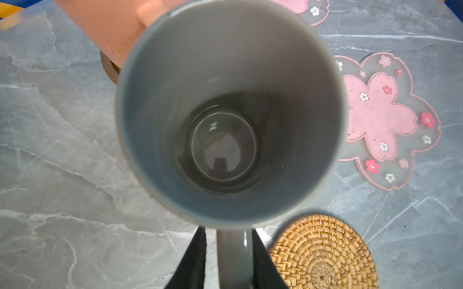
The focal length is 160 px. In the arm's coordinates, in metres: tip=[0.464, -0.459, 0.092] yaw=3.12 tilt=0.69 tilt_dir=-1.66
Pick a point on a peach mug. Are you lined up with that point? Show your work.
Peach mug: pixel (107, 27)
Spot straight below the gripper: (224, 235)
Offset right in the picture ≈ -0.074 m
Offset up in the picture ≈ 0.117 m
Picture right, in the arm's axes = (cos(yaw), sin(yaw)) = (cos(3.12), sin(3.12)) = (-1.000, 0.022)
Picture up, in the arm's axes = (-sin(yaw), cos(yaw)) = (-0.022, -1.000)
Move = offset right × picture right + offset up × picture up = -0.074 × (-1.000, 0.022) + 0.117 × (-0.022, -1.000) = (0.071, -0.119) m
New position = tip + move = (0.464, -0.459) + (0.071, -0.119) = (0.535, -0.578) m
Distance to move = √(0.071² + (-0.119)²) = 0.139 m
Lined up (within 0.02 m)? 0.139 ≥ 0.02, so no
